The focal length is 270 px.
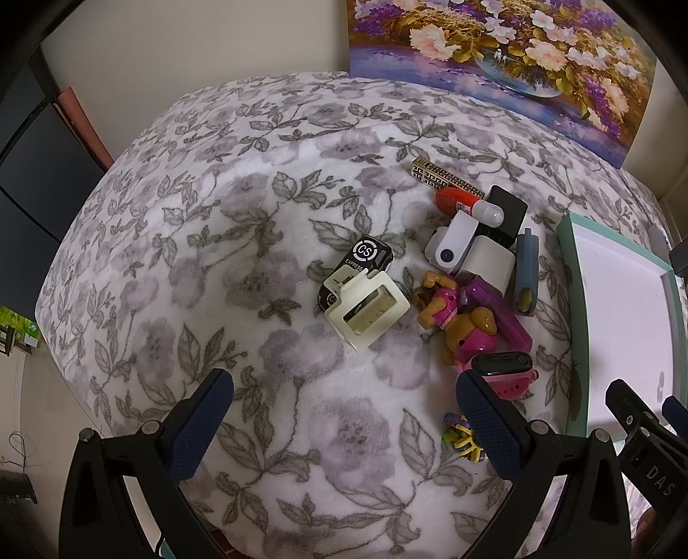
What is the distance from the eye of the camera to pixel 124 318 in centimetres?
22.7

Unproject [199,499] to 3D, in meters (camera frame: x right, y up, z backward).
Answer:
(-0.125, -0.178, -0.152)

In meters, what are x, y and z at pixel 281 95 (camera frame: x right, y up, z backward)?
(-0.113, 0.366, -0.373)

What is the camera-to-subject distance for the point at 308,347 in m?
0.20

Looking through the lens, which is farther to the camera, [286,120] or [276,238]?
[286,120]

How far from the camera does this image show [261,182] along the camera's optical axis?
0.909 feet

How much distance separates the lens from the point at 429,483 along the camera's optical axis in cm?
15.2

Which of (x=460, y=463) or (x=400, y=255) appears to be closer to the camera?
(x=460, y=463)

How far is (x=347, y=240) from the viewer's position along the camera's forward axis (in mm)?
236

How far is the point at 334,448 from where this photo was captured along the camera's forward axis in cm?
17.0

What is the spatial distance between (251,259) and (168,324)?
108mm

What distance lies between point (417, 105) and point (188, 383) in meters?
0.47

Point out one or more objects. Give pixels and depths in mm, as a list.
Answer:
- pink watch (505,372): 137 mm
- black box (370,256): 197 mm
- pink toy dog (462,320): 169 mm
- purple case (499,312): 173 mm
- blue toy (527,267): 172 mm

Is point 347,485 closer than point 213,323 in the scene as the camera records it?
Yes

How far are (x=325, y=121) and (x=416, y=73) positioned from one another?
0.735ft

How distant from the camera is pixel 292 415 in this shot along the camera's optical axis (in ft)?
0.60

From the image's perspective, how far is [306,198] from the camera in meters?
0.26

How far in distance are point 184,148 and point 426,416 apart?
1.668 feet
